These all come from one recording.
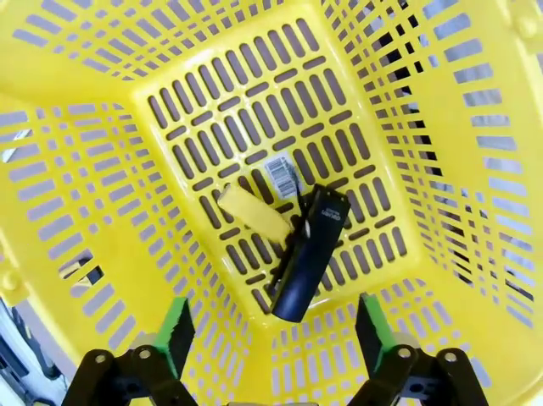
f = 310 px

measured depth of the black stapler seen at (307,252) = 242 mm
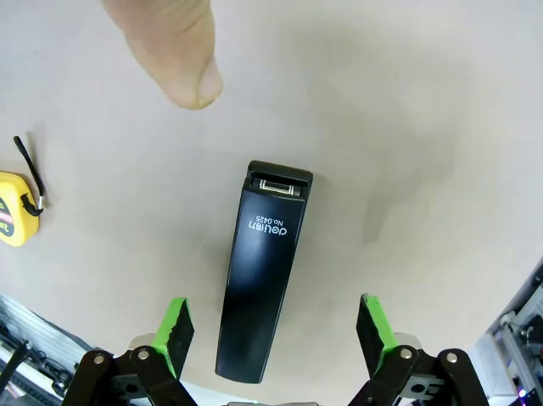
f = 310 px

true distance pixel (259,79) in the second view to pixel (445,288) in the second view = 171 mm
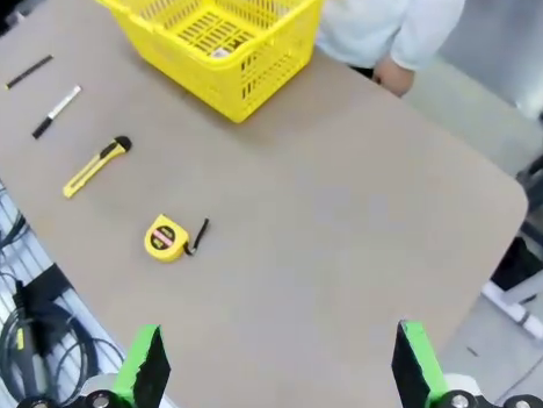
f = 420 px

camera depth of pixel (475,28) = 1973 mm
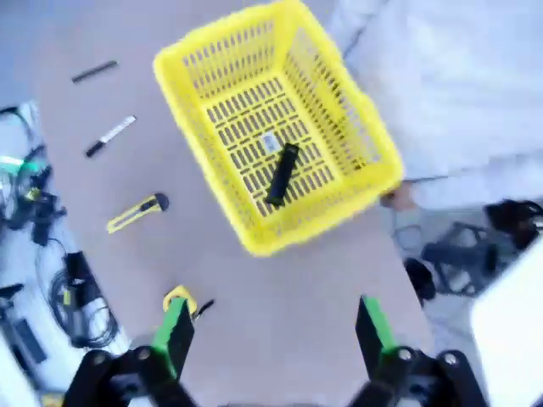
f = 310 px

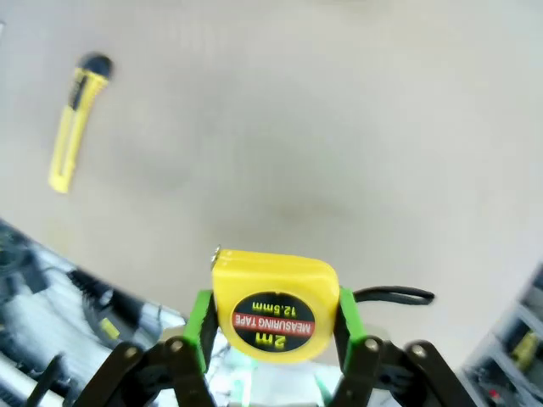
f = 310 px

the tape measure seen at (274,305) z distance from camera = 129 mm
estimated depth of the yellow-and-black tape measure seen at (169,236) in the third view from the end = 596 mm
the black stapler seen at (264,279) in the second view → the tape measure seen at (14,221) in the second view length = 190 mm
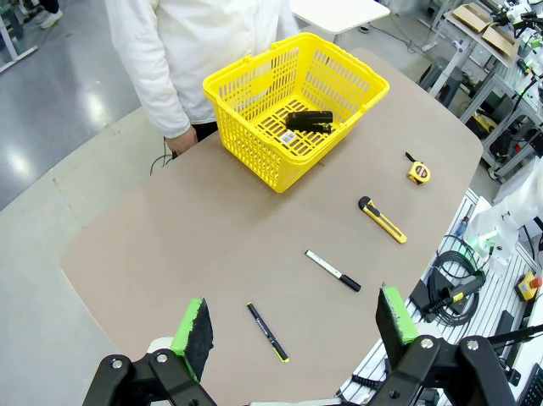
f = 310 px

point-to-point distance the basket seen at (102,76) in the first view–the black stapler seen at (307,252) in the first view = 216 mm
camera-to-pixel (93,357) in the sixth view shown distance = 1129 mm
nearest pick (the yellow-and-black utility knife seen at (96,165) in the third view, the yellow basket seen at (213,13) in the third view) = The yellow-and-black utility knife
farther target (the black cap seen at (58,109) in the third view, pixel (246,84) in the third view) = The black cap seen at (58,109) in the third view
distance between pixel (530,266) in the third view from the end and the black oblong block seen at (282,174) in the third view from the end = 756 mm
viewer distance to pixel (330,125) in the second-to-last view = 262 mm
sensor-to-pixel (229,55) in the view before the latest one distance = 240 mm
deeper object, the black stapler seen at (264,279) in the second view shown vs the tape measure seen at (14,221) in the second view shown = The tape measure
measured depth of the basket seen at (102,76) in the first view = 199 mm
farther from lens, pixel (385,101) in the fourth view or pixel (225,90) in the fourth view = Pixel (225,90) in the fourth view
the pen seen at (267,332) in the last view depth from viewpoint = 539 mm
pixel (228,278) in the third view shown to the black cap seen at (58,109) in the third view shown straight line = 483 mm
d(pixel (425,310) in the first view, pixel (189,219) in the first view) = 230 mm
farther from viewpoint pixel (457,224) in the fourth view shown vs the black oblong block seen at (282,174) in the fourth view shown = Pixel (457,224) in the fourth view shown
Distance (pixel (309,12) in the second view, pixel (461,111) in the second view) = 88 mm
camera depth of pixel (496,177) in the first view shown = 130 mm
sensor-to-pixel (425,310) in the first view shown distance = 235 mm
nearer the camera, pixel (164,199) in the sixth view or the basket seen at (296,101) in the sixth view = Pixel (164,199) in the sixth view
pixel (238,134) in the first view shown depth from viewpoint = 267 mm
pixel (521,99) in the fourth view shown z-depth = 293 mm
